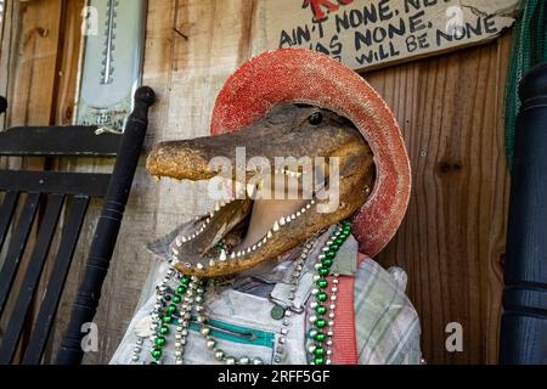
Query: Do you think the wooden post at (107, 230) or the red straw hat is closer to the camera?
Result: the red straw hat
Query: Hey, how wide's the taxidermy alligator head at (271, 147), in cm?
Result: 17 centimeters
Query: Is the wooden post at (107, 230)'s width bigger than 2 centimeters? Reply YES or NO.
Result: YES
Query: With the gripper opened to 40 centimeters, will the red straw hat fit between the fingers? Reply YES or NO.
Result: YES
